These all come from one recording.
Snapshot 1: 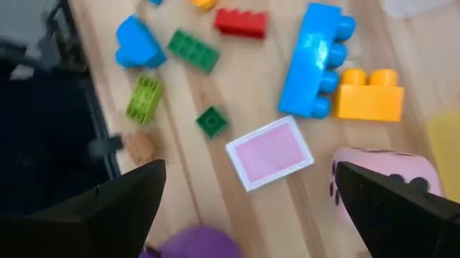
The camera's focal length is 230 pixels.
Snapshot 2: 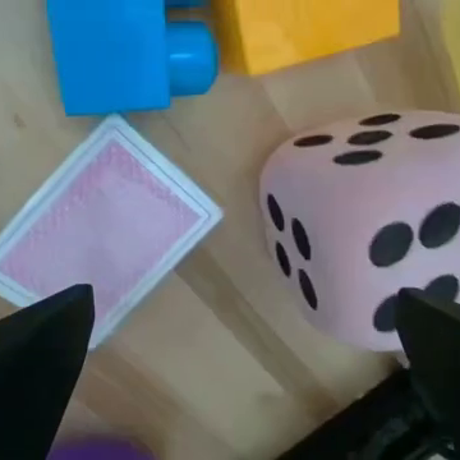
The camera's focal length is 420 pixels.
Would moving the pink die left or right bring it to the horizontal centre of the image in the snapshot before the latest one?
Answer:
left
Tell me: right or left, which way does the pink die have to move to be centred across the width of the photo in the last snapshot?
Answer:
left
